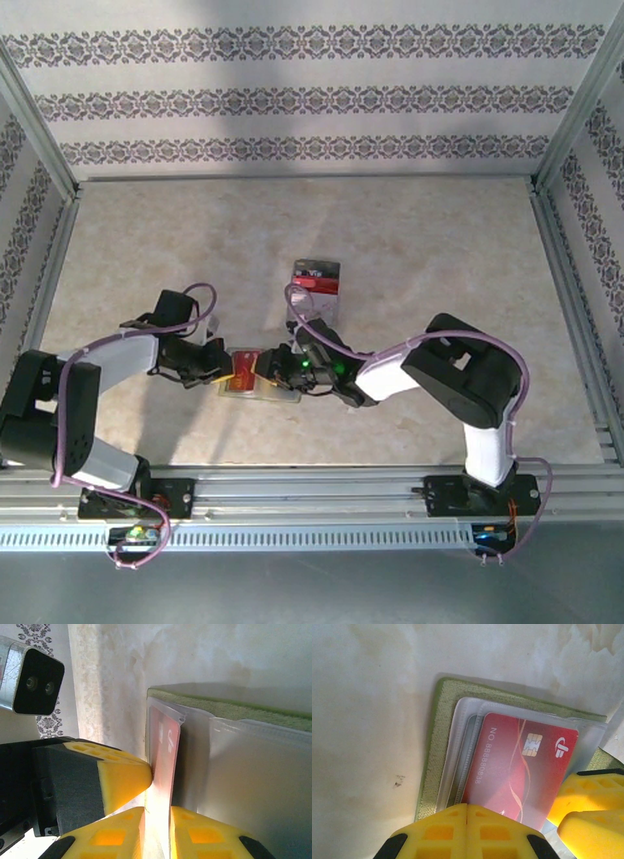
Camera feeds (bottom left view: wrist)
Prompt: Still short of the red card near (163,744) after the jaws advance 22 mm straight ahead?
Response: Yes

Prompt: How far across, left or right, is the red card near (163,744) from the jaws?
Response: 4 mm to the right

Prompt: I want to point straight at the red card near (163,744). In my camera view, up or down?
Response: Up

